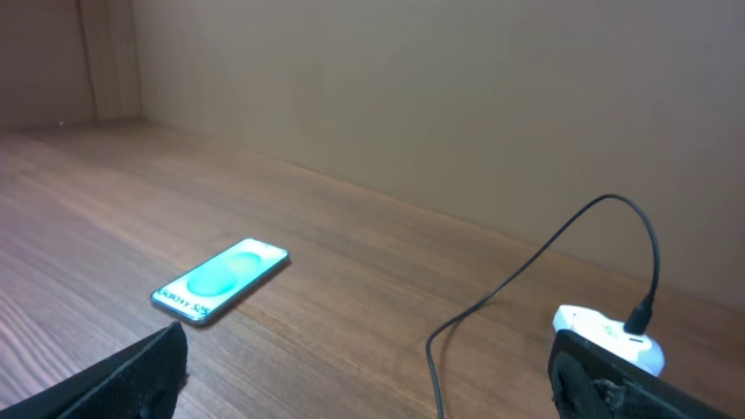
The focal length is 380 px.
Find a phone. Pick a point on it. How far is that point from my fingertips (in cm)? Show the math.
Where the fingertips would meet: pixel (368, 347), depth ≈ 9.5 cm
Phone: pixel (203, 291), depth ≈ 37.5 cm
Ahead = object depth − fingertip depth = 37.5 − 9.5 = 28.0 cm
Right of the fingertips ≈ -16.5 cm
Down from the fingertips ≈ 4.8 cm
Straight-line distance = √(ahead² + right² + down²) = √(28.0² + (-16.5)² + 4.8²) = 32.9 cm
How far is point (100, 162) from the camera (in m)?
0.664
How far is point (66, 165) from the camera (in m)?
0.631
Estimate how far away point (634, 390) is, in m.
0.066
